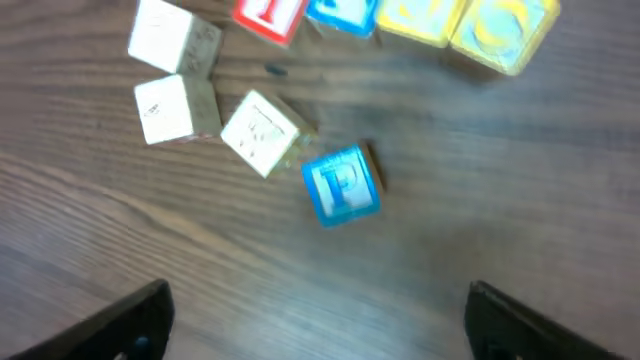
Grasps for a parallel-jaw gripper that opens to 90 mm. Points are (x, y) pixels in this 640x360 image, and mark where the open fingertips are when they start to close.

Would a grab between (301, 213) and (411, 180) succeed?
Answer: Yes

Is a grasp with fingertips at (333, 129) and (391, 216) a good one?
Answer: Yes

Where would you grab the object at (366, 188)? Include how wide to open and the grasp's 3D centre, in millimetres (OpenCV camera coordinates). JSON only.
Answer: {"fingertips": [[303, 196], [397, 164]], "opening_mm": 52, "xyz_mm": [16, 1, 168]}

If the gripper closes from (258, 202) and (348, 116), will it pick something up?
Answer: No

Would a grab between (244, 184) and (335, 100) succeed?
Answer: Yes

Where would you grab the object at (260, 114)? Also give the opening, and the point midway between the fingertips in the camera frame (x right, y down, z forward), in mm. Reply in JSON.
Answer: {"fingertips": [[245, 167], [309, 98]], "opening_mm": 52, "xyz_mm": [-22, -24, 175]}

